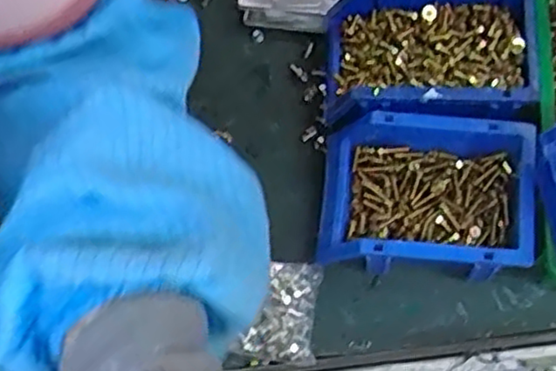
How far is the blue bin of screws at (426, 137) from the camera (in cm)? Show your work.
Edges: (323, 194), (535, 194)
Actual span ≈ 16.0 cm
Apparent span = 535 - 323 = 212 px
Focal length ≈ 690 px
Depth = focal length · actual span / apparent span = 690 · 16.0 / 212 = 52.1 cm
